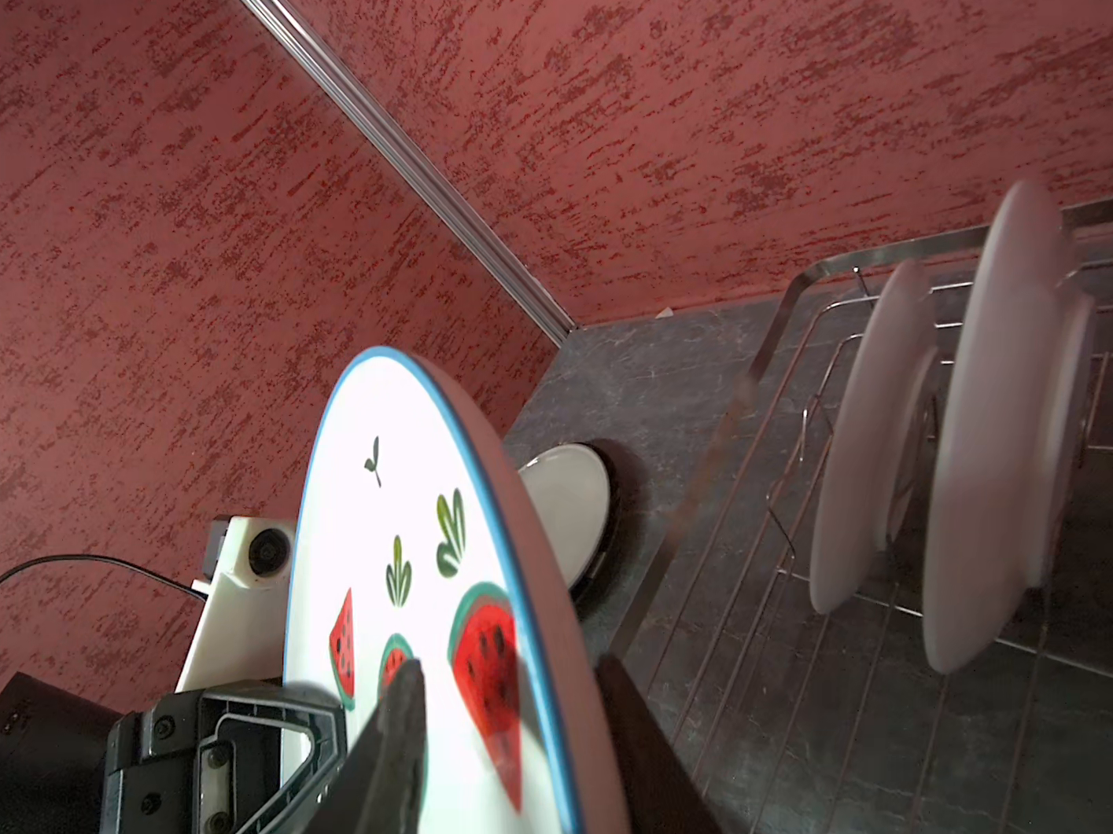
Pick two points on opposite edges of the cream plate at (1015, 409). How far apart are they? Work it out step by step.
Physical size ≈ 16.7 cm
Edges: (964, 662), (1054, 205)
Size in the image = √((1054 - 964)² + (662 - 205)²) = 466 px
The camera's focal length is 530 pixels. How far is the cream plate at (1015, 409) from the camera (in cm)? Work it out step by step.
Distance = focal length · physical size / size in the image = 530 · 16.7 / 466 = 19.0 cm
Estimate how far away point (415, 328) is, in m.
0.81
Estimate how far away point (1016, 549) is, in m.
0.19
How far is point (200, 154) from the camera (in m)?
0.67
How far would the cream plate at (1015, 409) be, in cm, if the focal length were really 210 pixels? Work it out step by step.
Distance = focal length · physical size / size in the image = 210 · 16.7 / 466 = 7.5 cm
